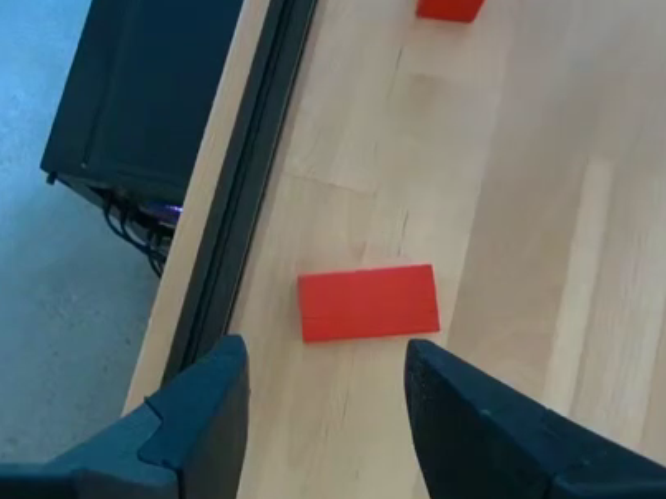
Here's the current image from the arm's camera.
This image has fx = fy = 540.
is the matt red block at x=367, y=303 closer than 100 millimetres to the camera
No.
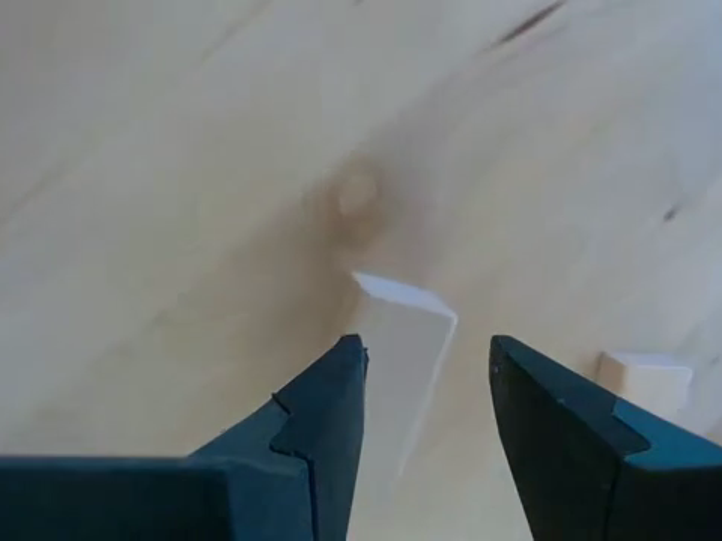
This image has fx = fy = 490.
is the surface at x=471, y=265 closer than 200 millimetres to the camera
Yes.
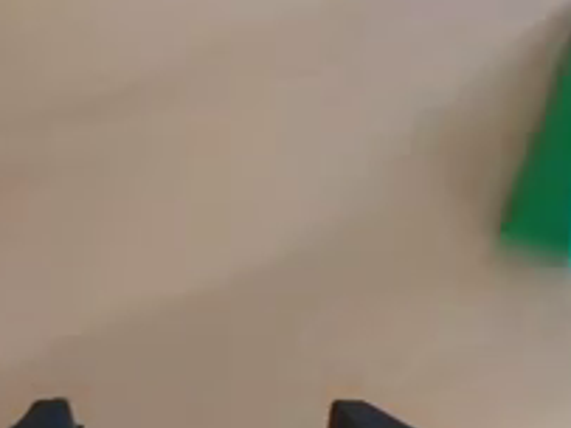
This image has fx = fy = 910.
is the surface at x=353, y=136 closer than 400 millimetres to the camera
Yes.
